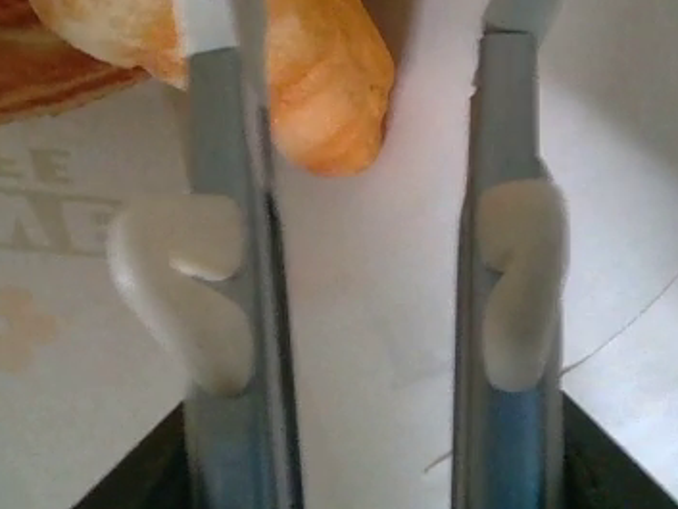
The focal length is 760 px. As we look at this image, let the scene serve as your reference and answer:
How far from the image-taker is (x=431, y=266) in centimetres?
19.7

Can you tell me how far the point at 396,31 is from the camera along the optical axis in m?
0.194

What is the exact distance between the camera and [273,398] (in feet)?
0.264

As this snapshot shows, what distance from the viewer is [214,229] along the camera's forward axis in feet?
0.267

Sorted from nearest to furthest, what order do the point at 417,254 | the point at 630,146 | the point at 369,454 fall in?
the point at 630,146
the point at 417,254
the point at 369,454

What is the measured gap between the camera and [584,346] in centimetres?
16.6

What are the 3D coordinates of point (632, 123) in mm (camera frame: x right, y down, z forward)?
(60, -26, 148)

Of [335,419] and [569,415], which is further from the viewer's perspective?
[335,419]

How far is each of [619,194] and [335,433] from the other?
0.405 ft

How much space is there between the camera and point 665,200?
14.6 cm

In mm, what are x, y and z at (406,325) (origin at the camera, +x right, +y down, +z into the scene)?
(18, 19, 207)

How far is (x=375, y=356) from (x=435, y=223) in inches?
1.85

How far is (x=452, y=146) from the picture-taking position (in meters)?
0.185

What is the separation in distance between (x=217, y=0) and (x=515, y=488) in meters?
0.064

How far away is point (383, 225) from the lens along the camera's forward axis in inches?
8.19

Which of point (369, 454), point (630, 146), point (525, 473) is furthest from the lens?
point (369, 454)

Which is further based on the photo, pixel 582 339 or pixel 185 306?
pixel 582 339

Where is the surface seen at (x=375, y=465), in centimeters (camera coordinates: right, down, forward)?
(1.1, 6.1, 22.7)

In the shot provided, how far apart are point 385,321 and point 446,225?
0.124ft

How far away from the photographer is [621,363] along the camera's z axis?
160mm

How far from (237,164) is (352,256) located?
0.136m

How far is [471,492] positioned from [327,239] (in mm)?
155
